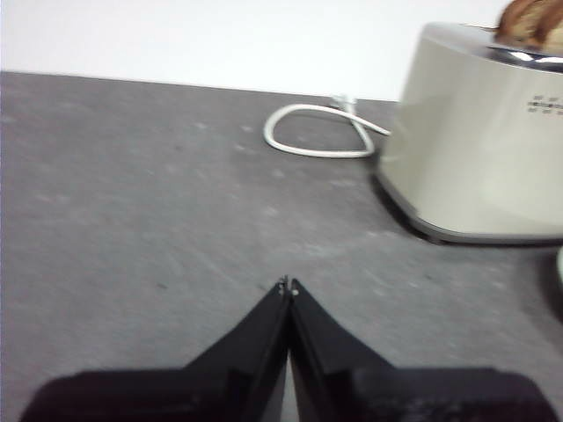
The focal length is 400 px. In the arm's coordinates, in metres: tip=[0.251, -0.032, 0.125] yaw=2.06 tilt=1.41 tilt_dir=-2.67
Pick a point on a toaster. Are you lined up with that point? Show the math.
Toaster: at (470, 164)
Going straight down, the gripper lands: below the image
Gap right in the image ≈ 0.157 m
Gap up in the image ≈ 0.211 m
Image right, in the arm's axes = (cos(yaw), sin(yaw)) = (cos(2.06), sin(2.06)) = (-0.470, 0.883)
Image up, in the arm's axes = (-sin(yaw), cos(yaw)) = (-0.883, -0.470)
Move = gap right × image right + gap up × image up = 0.157 × (-0.470, 0.883) + 0.211 × (-0.883, -0.470) = (-0.260, 0.039) m
Goal = tip + move = (0.251, -0.032) + (-0.260, 0.039) = (-0.009, 0.007) m
Length of the move = √((-0.260)² + 0.039²) = 0.263 m
Lined up (within 0.02 m)? 0.263 ≥ 0.02, so no
